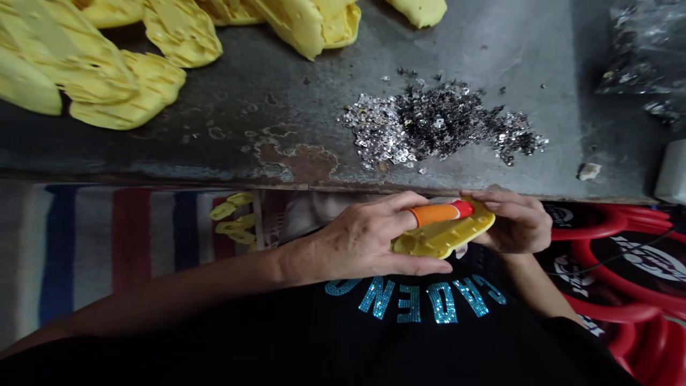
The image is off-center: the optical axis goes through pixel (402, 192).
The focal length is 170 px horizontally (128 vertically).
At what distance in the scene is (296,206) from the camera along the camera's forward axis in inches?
13.60

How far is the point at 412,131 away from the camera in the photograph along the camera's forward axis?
23.1cm

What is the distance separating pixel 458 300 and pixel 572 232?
0.59 metres

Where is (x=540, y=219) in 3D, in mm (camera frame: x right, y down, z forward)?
(111, 29, 139)

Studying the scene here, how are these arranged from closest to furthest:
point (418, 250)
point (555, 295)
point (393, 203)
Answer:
point (393, 203) < point (418, 250) < point (555, 295)

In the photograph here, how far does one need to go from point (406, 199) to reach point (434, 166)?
109 millimetres

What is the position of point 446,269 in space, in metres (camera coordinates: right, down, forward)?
(0.036, 0.086, 0.143)

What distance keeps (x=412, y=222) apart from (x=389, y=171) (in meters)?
0.13

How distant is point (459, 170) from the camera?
0.833 ft

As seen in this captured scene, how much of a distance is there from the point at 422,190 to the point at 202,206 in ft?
3.61

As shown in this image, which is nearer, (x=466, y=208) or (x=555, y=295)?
(x=466, y=208)

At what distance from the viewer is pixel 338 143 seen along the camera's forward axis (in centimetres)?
23.0

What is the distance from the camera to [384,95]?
247 mm

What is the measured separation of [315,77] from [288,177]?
7.24 inches

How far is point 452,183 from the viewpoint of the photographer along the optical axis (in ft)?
0.82

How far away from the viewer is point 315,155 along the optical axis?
22.4 cm

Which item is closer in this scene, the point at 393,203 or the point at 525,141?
the point at 393,203

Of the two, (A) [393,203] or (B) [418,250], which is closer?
(A) [393,203]

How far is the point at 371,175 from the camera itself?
23.2cm

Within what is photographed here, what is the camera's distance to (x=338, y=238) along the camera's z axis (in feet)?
0.45

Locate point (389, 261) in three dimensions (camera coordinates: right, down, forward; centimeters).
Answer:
(-1.0, 7.5, 14.0)

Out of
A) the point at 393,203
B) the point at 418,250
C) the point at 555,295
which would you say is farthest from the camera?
the point at 555,295

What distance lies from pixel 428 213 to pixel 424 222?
10 millimetres
